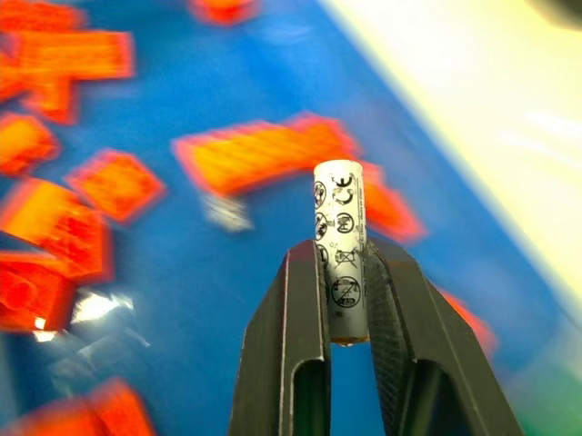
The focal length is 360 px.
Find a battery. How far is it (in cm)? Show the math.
Pixel: (339, 250)
Edge pixels: (338, 160), (345, 343)
Size in the image = sqrt((345 - 338)**2 + (343 - 160)**2) = 183 px
True size ~ 4.9 cm
Distance from the camera = focal length * true size / size in the image = 360 * 4.9 / 183 = 9.6 cm
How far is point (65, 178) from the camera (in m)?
0.184
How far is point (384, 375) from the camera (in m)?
0.070
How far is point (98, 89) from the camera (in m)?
0.215
